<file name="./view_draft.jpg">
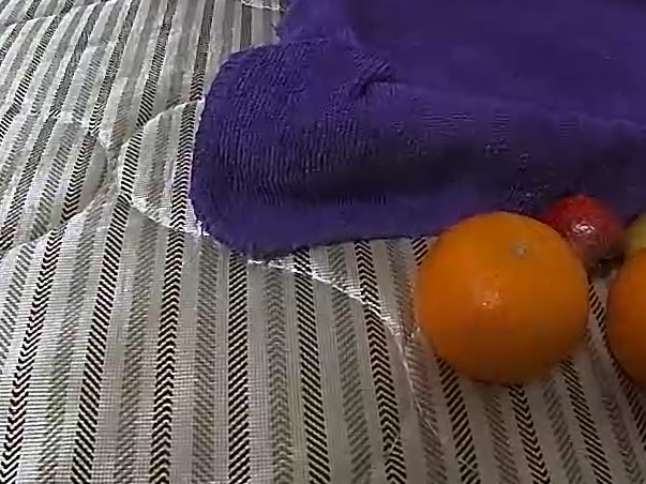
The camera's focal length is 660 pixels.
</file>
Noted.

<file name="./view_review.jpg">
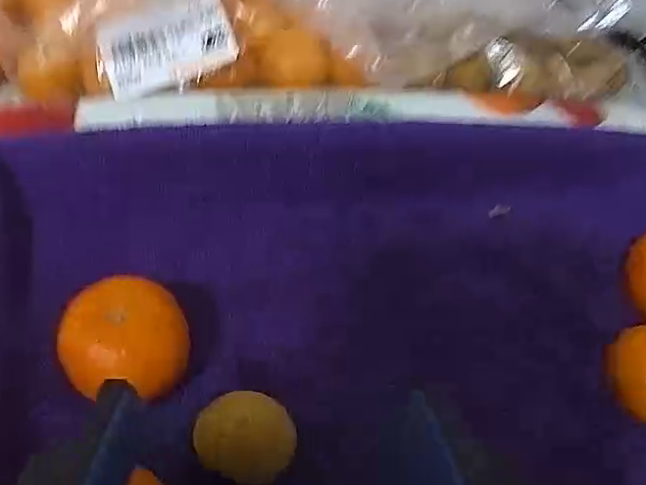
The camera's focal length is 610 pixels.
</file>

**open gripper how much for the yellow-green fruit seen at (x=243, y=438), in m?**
0.029 meters wide.

